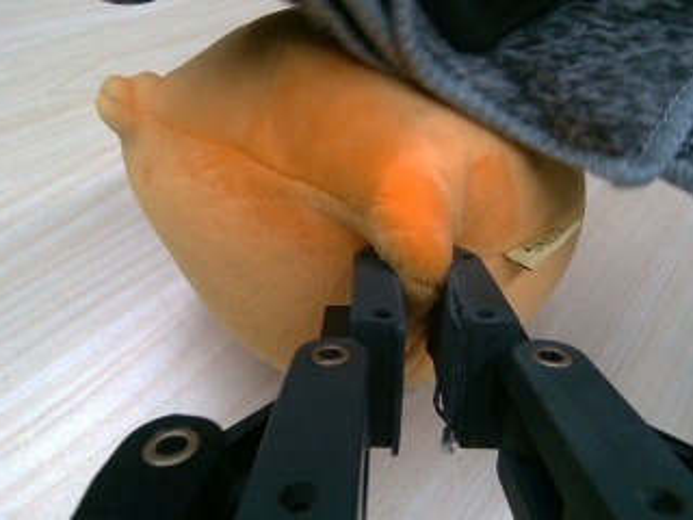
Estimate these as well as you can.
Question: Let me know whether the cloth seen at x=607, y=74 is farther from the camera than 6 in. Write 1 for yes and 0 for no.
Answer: 0

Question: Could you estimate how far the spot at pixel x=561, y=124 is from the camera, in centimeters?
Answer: 9.7 cm

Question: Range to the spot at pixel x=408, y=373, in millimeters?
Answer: 99 mm

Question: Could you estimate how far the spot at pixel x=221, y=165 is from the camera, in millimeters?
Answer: 107 mm

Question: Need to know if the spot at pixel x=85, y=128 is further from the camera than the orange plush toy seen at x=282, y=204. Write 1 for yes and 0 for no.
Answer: 1

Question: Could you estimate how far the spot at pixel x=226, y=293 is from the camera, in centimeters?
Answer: 11.3 cm

